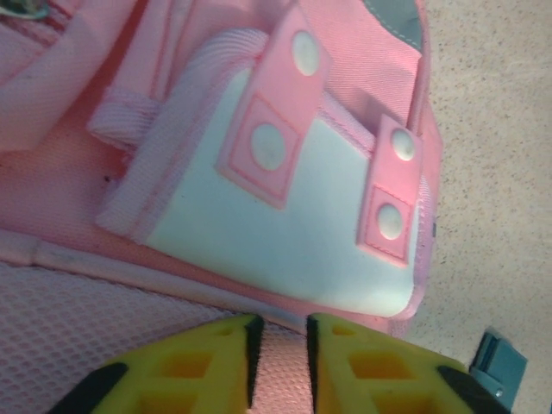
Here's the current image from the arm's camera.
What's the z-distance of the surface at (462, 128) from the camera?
31.9 centimeters
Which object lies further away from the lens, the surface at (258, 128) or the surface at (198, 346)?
The surface at (258, 128)
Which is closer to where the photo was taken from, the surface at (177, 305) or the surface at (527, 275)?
The surface at (177, 305)
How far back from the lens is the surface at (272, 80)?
10.0 centimeters
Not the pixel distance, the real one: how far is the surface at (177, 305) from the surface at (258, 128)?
5.3 centimeters
